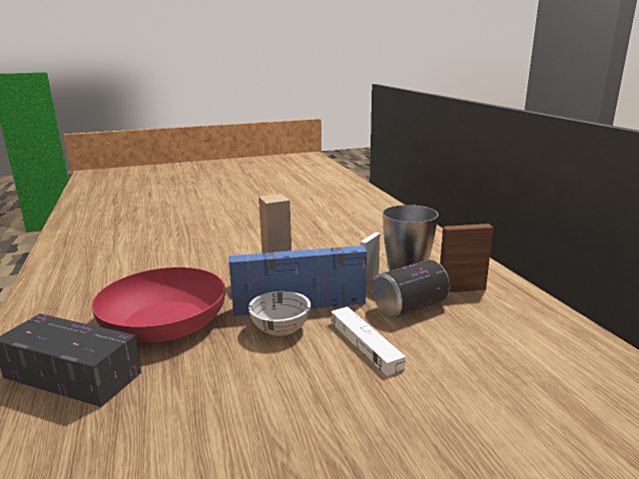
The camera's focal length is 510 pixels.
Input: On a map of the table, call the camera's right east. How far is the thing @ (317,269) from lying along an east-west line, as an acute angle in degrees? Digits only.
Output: 10
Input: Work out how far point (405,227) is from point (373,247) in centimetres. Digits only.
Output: 9
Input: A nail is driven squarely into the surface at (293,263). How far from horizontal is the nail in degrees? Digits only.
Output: 0
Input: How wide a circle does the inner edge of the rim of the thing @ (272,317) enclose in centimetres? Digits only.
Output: 9
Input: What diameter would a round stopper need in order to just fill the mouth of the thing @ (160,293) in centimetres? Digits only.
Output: 20
